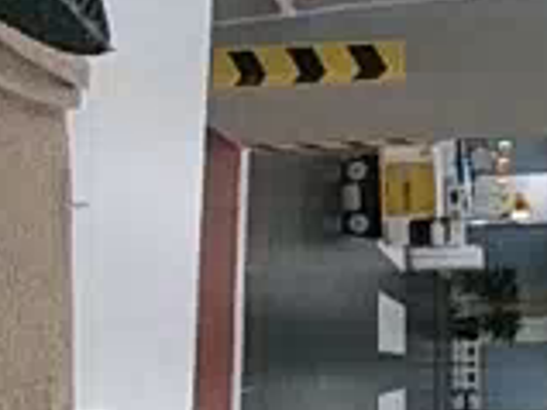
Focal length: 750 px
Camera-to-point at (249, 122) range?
It's roughly 2.80 meters from the lens.

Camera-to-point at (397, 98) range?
It's roughly 2.49 meters from the lens.

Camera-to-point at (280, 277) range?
It's roughly 4.03 meters from the lens.

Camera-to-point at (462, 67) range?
It's roughly 2.19 meters from the lens.

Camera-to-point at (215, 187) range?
It's roughly 3.05 meters from the lens.

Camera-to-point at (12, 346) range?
It's roughly 0.40 meters from the lens.

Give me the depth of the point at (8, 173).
Roughly 0.41 meters from the viewpoint.

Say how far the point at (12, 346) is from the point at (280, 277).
About 3.65 meters.

